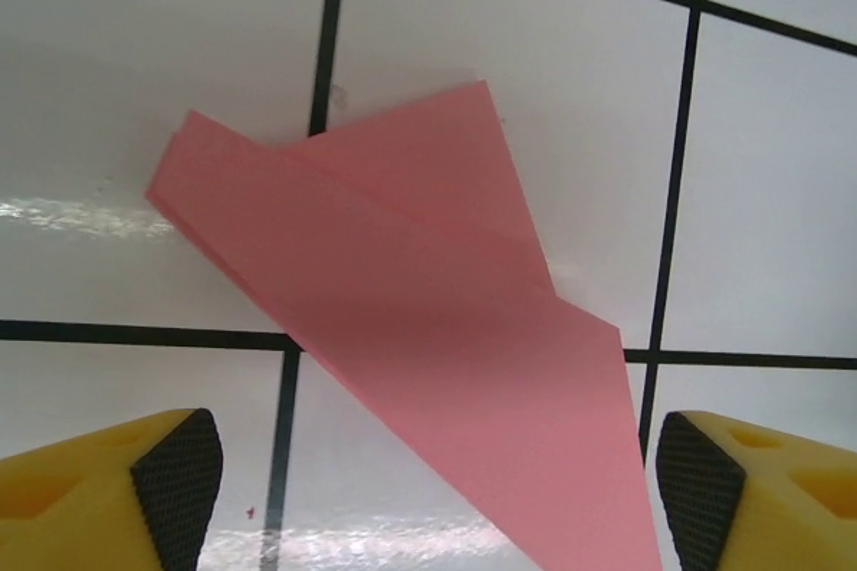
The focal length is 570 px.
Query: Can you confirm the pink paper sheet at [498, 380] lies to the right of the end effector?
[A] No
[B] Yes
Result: B
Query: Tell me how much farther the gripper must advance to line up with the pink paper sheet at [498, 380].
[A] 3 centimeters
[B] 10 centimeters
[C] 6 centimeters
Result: A
